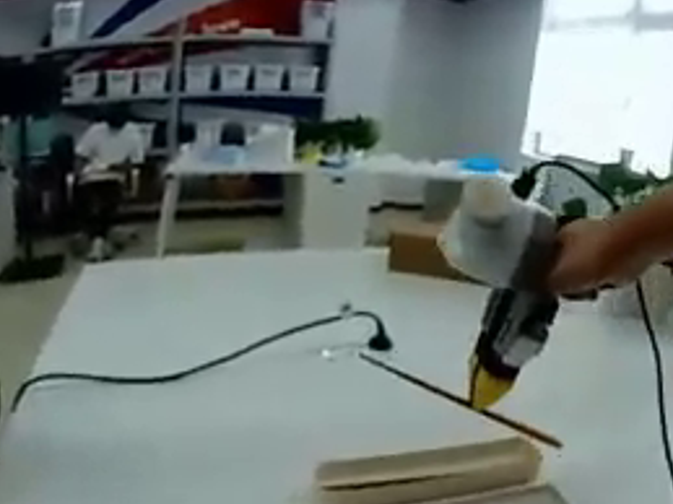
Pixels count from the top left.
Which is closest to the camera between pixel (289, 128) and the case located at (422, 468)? That's the case located at (422, 468).
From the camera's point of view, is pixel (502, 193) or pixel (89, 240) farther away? Farther: pixel (89, 240)
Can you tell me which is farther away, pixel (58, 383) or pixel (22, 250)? Pixel (22, 250), I'd say.
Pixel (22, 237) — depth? Approximately 414 cm.
